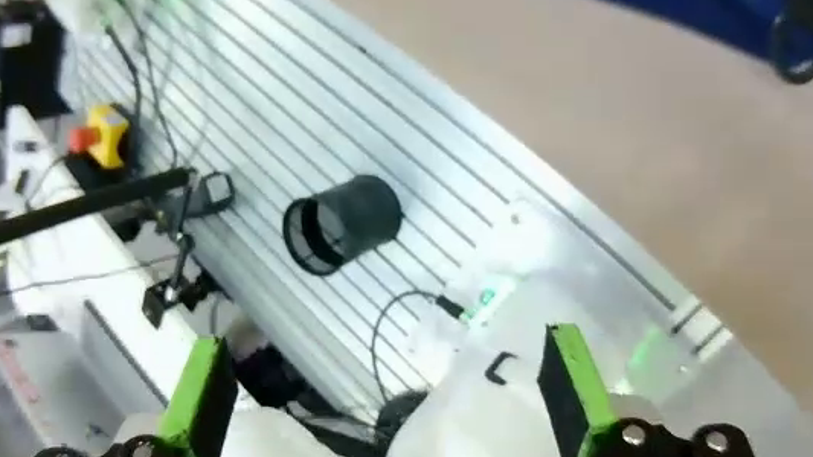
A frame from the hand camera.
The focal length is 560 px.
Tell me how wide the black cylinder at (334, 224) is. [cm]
7cm
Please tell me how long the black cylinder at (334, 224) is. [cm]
12cm
